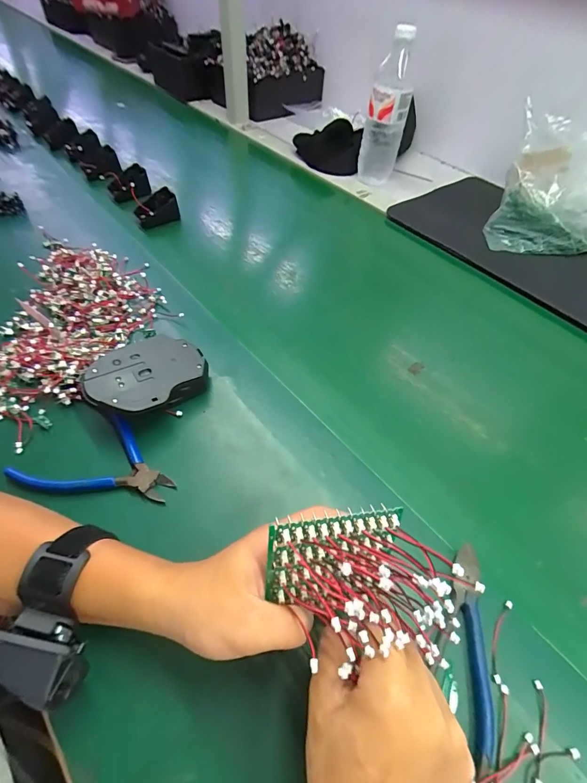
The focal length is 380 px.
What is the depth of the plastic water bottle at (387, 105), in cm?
69.3
